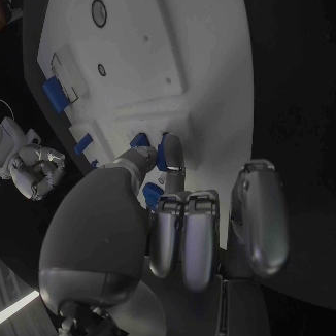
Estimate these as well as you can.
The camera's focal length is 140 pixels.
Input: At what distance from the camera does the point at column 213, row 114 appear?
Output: 4.2 in
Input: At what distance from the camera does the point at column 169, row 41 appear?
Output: 3.2 in
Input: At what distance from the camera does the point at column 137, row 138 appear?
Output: 5.9 in
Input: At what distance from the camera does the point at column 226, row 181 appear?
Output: 5.5 in
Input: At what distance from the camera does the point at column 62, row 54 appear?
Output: 5.2 in
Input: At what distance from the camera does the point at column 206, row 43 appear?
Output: 3.0 in
